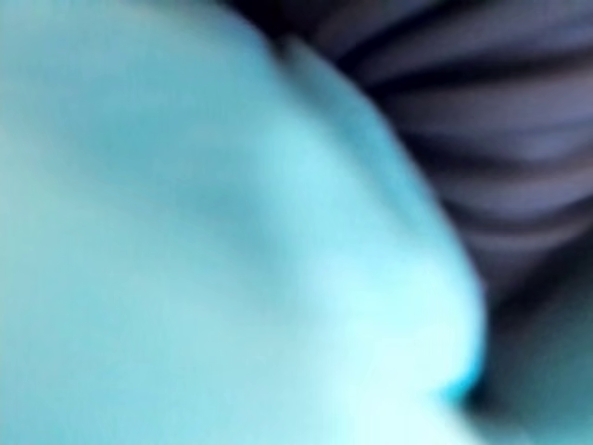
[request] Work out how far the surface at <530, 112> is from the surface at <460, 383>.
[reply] Estimated: 0.082 meters.
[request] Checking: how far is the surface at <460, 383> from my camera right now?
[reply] I'd estimate 0.095 meters.
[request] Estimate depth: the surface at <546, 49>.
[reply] Around 0.065 meters.
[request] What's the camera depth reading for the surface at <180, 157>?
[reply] Approximately 0.063 meters.
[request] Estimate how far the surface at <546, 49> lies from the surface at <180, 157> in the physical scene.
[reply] 0.085 meters or so.
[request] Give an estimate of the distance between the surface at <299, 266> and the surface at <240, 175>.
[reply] Approximately 0.039 meters.
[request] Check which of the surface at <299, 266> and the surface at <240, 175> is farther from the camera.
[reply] the surface at <240, 175>
